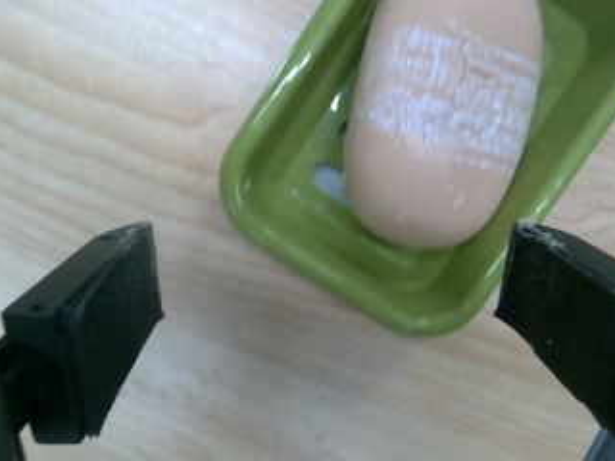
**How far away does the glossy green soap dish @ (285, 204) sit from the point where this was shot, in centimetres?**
~13.1 cm.

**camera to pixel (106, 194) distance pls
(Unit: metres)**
~0.152 m.

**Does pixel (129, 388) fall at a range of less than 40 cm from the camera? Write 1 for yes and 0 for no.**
1

